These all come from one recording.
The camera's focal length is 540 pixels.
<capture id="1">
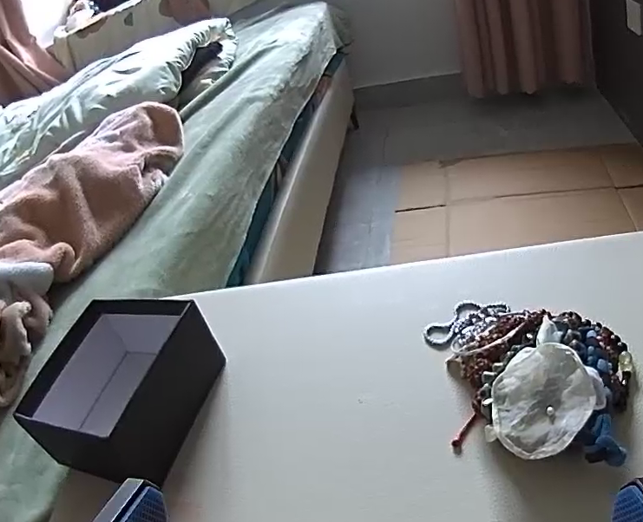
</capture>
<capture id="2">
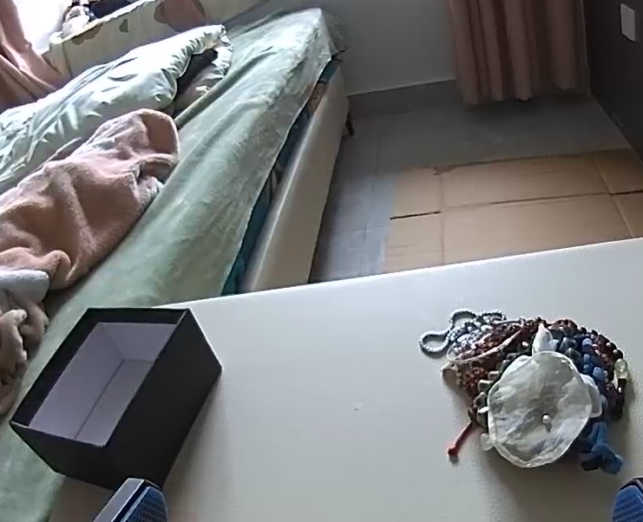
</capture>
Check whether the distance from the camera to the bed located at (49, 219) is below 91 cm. Yes
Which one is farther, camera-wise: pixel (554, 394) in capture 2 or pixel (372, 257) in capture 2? pixel (372, 257) in capture 2
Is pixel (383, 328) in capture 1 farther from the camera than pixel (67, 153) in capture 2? No
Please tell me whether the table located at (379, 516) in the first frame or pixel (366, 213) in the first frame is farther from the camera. pixel (366, 213) in the first frame
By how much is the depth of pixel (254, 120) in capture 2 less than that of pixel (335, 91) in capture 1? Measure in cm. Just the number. 55.9
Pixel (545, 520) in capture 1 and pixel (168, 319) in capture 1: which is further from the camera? pixel (168, 319) in capture 1
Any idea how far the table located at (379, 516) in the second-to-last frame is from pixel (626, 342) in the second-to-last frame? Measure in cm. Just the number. 17.9
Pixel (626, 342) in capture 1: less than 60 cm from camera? Yes
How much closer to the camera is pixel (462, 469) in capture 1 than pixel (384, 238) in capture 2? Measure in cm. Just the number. 97.4
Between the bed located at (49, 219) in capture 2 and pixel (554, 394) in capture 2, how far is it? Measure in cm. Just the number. 56.5
